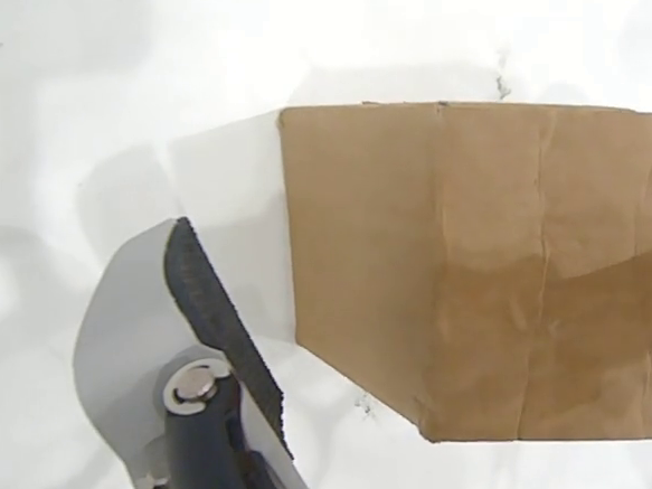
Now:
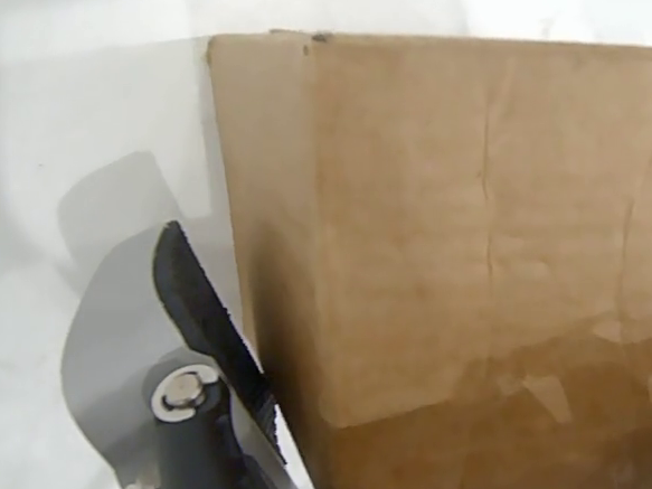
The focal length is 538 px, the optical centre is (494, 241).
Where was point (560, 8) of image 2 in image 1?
[514, 39]
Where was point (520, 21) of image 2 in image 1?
[478, 53]
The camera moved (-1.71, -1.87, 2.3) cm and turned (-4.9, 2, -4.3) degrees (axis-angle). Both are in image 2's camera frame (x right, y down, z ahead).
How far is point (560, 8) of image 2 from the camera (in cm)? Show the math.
Same point in image 1: (514, 39)
Lens distortion: small
Corrected for the turn = (514, 39) rotated by (4.9, -2, 4.3) degrees = (513, -14)
Parallax in x = 513 - 560 = -47 px
Pixels from centre = 513 - 494 = 19 px
Depth = (focal length · move right - pixels from centre · move ahead) / parallax = (538 · (-1.71) - 19 · 2.3) / (-47) = (-919.98 - 43.7) / (-47) = -963.68 / (-47) = 20.5 cm
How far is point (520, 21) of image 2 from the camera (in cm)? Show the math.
Same point in image 1: (478, 53)
Lens distortion: small
Corrected for the turn = (478, 53) rotated by (4.9, -2, 4.3) degrees = (475, -2)
Parallax in x = 475 - 520 = -45 px
Pixels from centre = 475 - 494 = -19 px
Depth = (focal length · move right - pixels from centre · move ahead) / parallax = (538 · (-1.71) - (-19) · 2.3) / (-45) = (-919.98 - (-43.7)) / (-45) = -876.28 / (-45) = 19.5 cm
